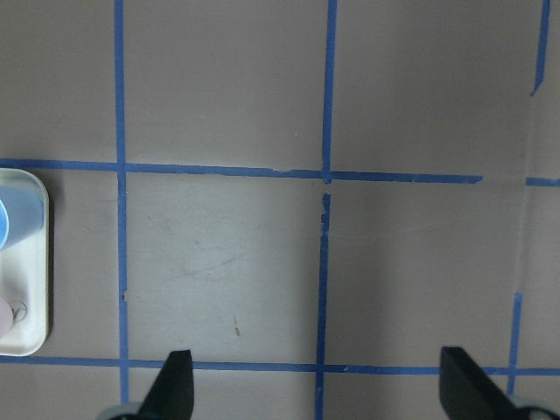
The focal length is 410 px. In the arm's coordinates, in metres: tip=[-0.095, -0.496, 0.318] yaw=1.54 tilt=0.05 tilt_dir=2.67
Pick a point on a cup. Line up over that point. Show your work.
Cup: pixel (22, 220)
Going straight down, the gripper lands at: (289, 241)
Offset right in the picture ~ -0.280 m
Offset up in the picture ~ 0.035 m
Picture right, in the arm's axes = (cos(yaw), sin(yaw)) = (cos(1.54), sin(1.54)) = (0.031, 1.000)
Picture up, in the arm's axes = (-sin(yaw), cos(yaw)) = (-1.000, 0.031)
Move = offset right * picture right + offset up * picture up = -0.280 * (0.031, 1.000) + 0.035 * (-1.000, 0.031) = (-0.044, -0.279) m
New position = tip + move = (-0.095, -0.496) + (-0.044, -0.279) = (-0.139, -0.775) m
Distance to move = sqrt((-0.044)**2 + (-0.279)**2) = 0.282 m
Lined up to begin with (within 0.02 m)? 0.282 >= 0.02, so no
